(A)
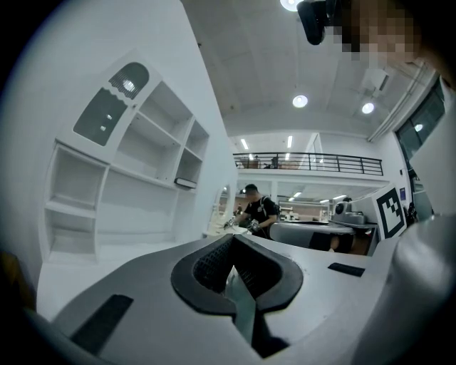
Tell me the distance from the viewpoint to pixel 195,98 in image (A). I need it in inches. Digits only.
43.1
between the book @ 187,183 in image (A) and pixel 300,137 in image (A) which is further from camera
pixel 300,137 in image (A)
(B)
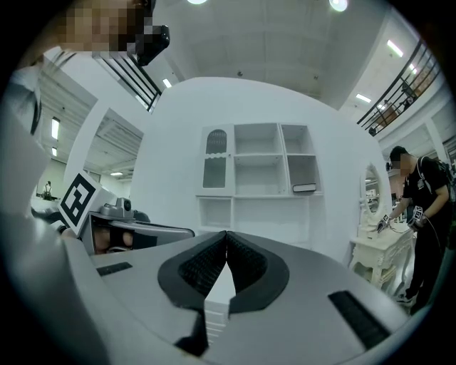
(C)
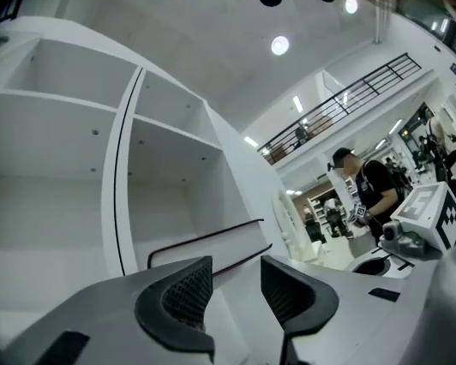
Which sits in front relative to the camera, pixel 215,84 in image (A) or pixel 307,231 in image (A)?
pixel 307,231 in image (A)
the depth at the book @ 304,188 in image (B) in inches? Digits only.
25.4
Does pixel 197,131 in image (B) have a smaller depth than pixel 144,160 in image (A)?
no
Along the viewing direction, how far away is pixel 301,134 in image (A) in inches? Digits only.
167.7
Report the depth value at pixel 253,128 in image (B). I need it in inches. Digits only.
36.6
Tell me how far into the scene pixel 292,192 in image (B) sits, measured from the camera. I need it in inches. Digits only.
27.6
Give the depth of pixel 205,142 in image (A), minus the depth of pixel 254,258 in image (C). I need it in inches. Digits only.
32.7
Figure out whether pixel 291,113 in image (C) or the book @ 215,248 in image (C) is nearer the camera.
book @ 215,248 in image (C)
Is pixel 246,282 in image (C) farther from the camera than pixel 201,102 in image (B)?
no
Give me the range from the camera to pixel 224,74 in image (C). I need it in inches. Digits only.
124.4
